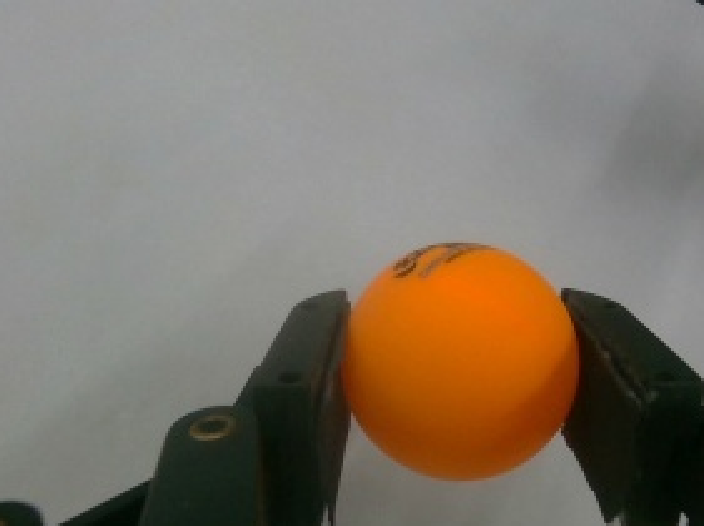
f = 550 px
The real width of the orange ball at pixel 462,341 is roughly 34 millimetres.
